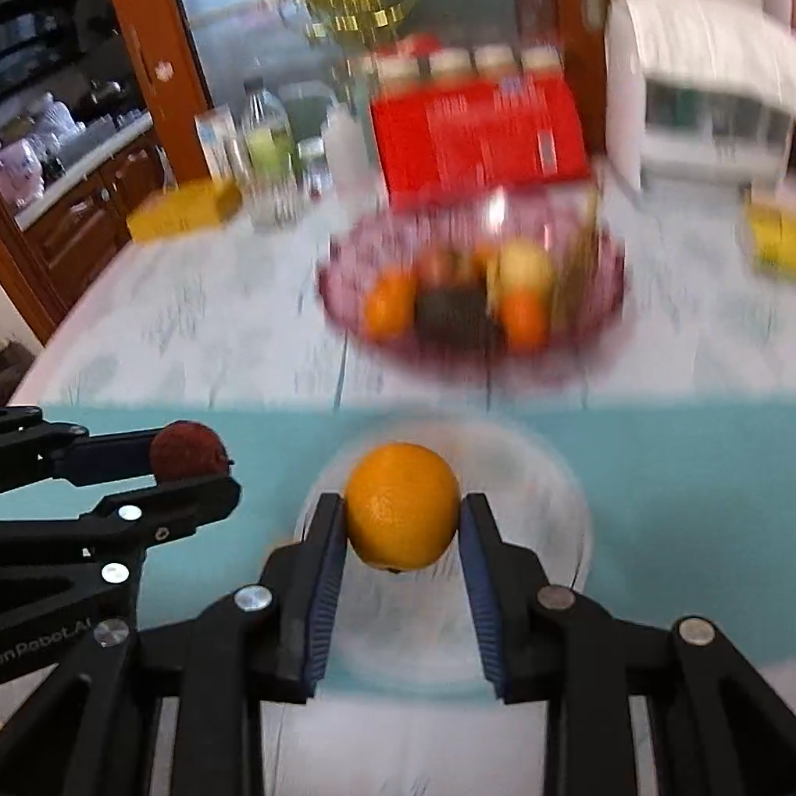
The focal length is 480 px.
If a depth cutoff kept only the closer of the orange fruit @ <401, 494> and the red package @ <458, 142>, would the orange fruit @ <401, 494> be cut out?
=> No.
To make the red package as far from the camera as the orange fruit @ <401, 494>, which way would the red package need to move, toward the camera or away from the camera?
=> Toward the camera.
